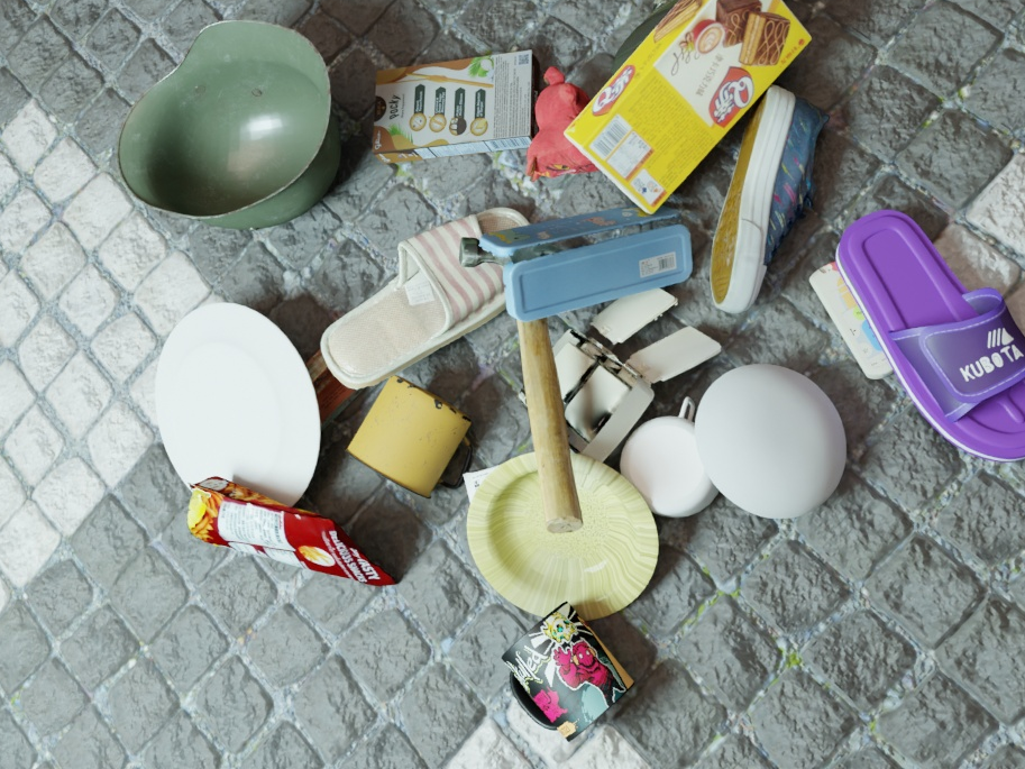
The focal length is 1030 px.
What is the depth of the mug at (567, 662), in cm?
97.4
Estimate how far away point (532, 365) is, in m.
0.96
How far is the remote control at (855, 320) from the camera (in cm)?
99.1
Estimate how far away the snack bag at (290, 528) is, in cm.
105.8
